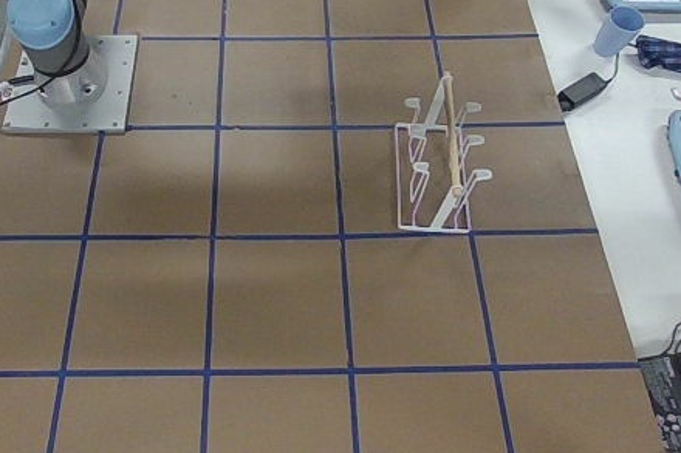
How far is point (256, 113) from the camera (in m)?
1.194
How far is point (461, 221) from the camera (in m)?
1.068
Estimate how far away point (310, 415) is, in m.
0.910
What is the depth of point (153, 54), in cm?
127.5
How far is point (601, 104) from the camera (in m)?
1.297
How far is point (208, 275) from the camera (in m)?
1.027
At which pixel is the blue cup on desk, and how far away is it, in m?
(624, 22), 1.312 m
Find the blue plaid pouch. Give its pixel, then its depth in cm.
(680, 59), 131.0 cm
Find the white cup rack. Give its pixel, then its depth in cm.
(432, 172), 111.8 cm
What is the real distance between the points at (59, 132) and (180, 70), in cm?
28.6
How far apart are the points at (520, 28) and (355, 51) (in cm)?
38.8
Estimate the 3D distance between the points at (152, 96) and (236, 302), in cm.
48.4
